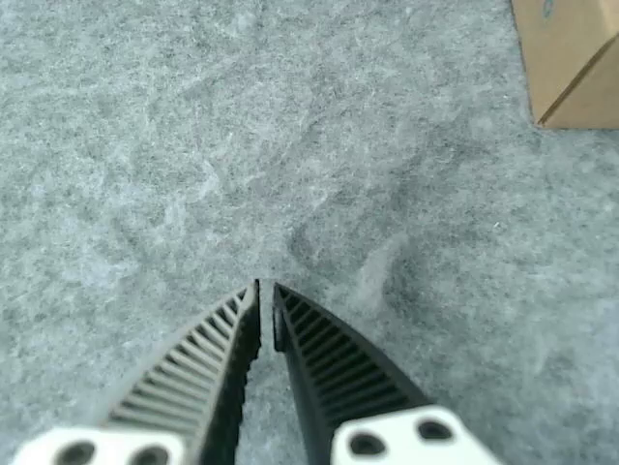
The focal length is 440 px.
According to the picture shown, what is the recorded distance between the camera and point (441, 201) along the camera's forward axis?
16.4cm

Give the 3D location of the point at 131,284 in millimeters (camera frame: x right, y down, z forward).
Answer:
(-63, 17, 156)

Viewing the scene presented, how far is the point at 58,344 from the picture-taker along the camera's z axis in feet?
0.496

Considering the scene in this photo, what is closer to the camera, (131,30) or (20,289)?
(20,289)

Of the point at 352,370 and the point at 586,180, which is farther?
the point at 586,180

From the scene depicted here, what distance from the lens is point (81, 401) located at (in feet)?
0.474

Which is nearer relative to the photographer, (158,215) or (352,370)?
(352,370)

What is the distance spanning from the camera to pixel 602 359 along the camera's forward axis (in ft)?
0.469

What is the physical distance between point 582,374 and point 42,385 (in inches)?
7.03

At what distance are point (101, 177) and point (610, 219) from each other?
192mm

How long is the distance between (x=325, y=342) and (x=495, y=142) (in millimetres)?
113

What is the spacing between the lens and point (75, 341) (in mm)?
151

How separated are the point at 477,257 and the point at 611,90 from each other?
71mm

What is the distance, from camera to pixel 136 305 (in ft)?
0.504

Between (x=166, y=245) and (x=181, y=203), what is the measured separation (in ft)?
0.056

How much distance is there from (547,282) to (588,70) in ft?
0.230

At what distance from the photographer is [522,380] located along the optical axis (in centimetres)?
14.2

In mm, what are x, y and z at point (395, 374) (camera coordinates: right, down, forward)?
(18, 29, 91)

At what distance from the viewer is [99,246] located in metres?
0.162

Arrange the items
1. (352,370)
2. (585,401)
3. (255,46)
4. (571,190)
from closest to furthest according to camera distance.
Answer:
(352,370)
(585,401)
(571,190)
(255,46)

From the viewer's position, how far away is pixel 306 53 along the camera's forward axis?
0.189 m

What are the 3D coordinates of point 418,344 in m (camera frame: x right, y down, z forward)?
(0.037, 0.036, 0.146)

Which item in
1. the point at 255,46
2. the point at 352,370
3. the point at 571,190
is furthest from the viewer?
the point at 255,46
